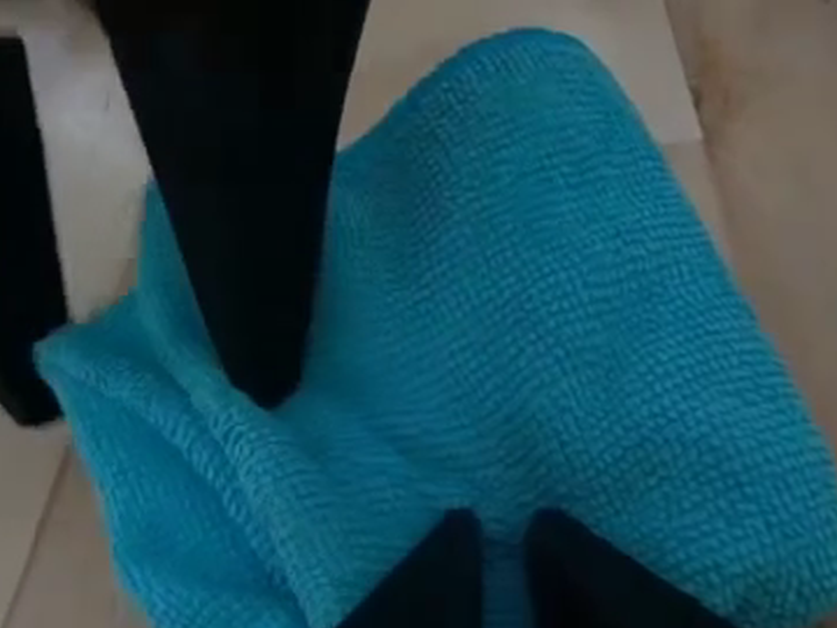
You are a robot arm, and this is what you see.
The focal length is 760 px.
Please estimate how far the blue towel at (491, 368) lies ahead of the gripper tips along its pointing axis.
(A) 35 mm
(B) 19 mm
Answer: (B)
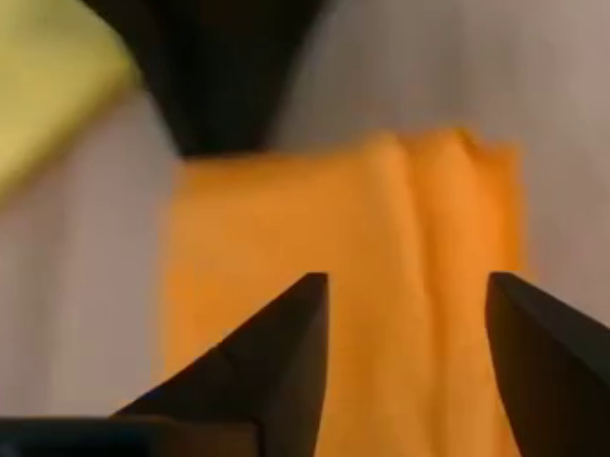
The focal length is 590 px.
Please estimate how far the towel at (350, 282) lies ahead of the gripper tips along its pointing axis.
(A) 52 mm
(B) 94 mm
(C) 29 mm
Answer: (A)
